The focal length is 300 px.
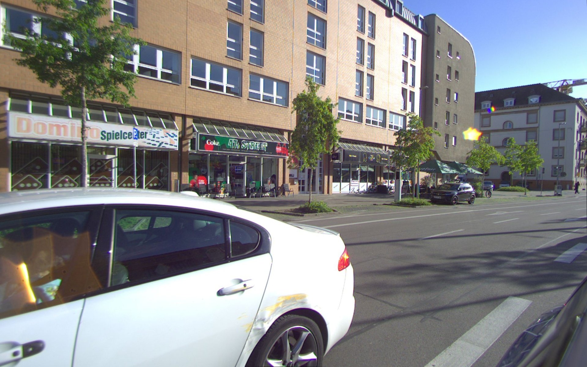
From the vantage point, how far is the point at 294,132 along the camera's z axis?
15635 mm

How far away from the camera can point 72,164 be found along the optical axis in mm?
14389

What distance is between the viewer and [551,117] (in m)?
54.5

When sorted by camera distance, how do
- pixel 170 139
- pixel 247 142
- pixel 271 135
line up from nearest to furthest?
pixel 170 139
pixel 247 142
pixel 271 135

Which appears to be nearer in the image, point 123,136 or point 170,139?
point 123,136

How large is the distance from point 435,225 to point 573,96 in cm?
6268

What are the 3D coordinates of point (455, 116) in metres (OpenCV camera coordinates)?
(21.66, -7.95, 39.49)

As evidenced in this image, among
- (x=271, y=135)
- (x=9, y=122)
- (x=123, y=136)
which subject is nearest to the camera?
(x=9, y=122)

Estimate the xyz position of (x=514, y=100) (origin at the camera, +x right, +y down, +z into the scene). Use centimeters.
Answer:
(4302, -1460, 5814)

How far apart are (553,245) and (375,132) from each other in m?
22.2

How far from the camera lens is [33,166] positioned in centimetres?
1357

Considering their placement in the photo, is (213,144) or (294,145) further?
(213,144)

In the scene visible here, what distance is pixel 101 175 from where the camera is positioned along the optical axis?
1522 centimetres

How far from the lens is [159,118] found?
53.4 ft

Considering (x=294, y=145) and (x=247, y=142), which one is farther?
(x=247, y=142)

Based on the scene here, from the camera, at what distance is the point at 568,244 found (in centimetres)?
748

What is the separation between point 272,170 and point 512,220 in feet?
48.7

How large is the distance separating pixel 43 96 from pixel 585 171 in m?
83.4

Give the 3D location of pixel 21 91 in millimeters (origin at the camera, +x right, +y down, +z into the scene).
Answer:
(-11500, -3645, 13024)

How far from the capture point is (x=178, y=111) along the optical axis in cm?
1671

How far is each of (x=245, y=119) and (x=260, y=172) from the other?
3872 mm

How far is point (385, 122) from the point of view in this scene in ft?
98.3

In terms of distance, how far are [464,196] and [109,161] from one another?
23.6m
